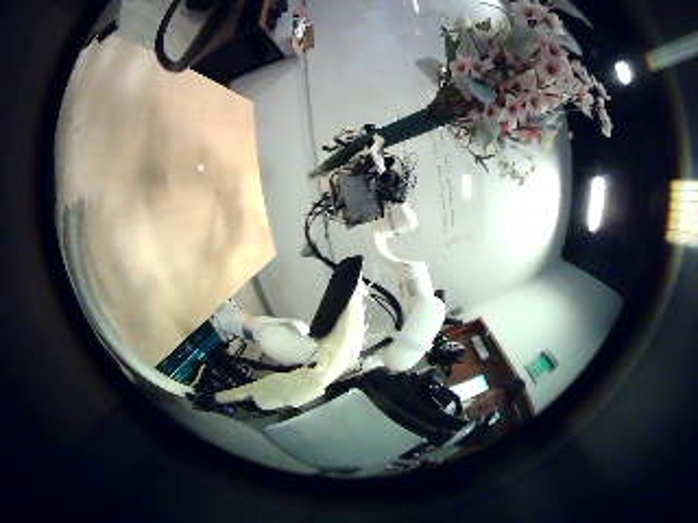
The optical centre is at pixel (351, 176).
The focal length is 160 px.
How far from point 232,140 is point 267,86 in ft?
2.87

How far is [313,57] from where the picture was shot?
3.614 feet

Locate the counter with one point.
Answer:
(171, 186)

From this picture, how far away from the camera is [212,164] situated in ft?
1.46

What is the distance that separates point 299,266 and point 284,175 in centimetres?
74.0

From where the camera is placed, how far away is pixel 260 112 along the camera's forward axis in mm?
1159

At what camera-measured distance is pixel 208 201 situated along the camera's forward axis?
0.41m

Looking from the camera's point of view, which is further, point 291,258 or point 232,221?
point 291,258

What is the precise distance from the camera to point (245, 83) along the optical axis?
3.820 feet

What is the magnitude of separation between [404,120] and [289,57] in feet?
4.59

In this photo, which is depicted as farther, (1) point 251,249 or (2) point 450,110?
(1) point 251,249

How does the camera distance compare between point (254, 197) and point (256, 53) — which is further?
point (256, 53)

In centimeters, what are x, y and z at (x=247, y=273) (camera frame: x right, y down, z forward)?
(-40.1, 37.2, 51.0)

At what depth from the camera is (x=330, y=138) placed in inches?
43.75

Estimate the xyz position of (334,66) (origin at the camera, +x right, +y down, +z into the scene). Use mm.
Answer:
(-125, -831, 1089)

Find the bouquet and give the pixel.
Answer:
(515, 88)

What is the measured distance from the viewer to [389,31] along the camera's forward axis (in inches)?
40.83

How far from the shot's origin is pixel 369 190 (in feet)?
0.76

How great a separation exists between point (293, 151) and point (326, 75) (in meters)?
0.62
